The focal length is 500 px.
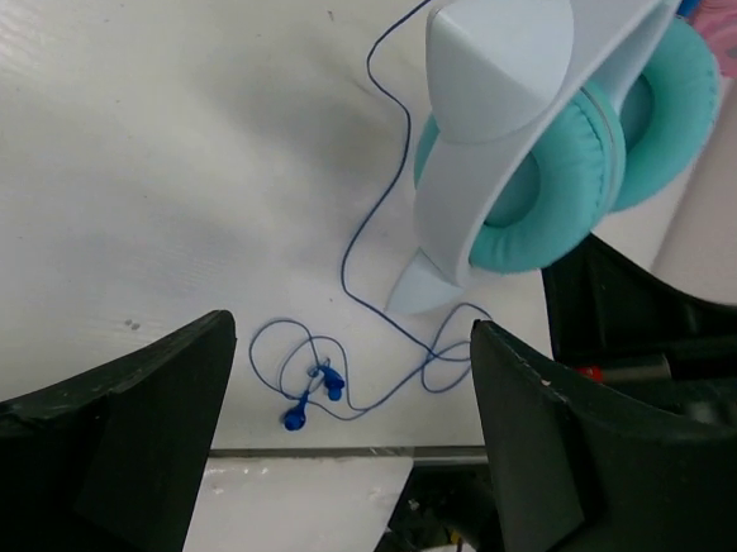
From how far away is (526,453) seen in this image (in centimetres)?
9.7

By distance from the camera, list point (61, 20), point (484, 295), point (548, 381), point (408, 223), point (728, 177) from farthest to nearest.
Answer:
1. point (728, 177)
2. point (484, 295)
3. point (408, 223)
4. point (61, 20)
5. point (548, 381)

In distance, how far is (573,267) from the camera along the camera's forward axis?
10.07 inches

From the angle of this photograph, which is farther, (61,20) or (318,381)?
(318,381)

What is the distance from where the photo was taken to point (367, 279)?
400 millimetres

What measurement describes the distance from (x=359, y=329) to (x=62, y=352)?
212 millimetres

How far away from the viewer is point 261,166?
314 millimetres

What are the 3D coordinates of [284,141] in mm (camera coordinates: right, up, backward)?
(-54, 87, -318)

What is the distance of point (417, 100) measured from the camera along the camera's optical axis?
375 mm

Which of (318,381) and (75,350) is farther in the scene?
(318,381)

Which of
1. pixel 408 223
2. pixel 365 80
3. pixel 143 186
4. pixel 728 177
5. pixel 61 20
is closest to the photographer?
pixel 61 20

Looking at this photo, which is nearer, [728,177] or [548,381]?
[548,381]

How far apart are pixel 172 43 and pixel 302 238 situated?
0.470 ft

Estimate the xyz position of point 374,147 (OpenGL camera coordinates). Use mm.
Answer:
(4, 94, -364)

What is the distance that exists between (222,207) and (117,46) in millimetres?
101

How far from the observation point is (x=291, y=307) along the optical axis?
36.2cm

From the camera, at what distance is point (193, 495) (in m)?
0.122

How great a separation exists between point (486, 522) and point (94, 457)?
528mm

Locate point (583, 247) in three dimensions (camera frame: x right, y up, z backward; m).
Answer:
(0.110, 0.015, -0.254)

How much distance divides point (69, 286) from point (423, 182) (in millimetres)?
205

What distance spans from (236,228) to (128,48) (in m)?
0.115

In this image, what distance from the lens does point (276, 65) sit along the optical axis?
0.982 feet

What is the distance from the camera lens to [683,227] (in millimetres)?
750
